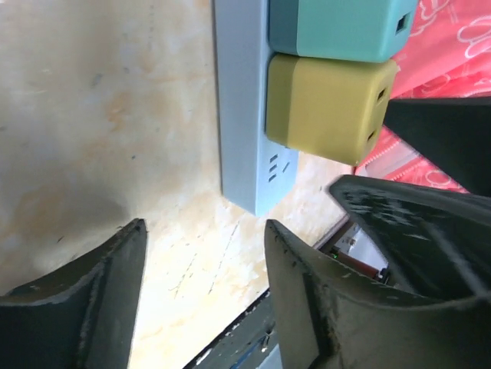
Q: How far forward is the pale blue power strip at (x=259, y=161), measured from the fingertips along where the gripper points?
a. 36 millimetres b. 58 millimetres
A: a
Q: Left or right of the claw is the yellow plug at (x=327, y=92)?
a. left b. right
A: b
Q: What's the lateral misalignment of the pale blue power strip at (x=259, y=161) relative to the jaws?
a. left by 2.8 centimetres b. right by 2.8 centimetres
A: b
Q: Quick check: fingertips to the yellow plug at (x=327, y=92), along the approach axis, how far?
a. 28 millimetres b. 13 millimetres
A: a
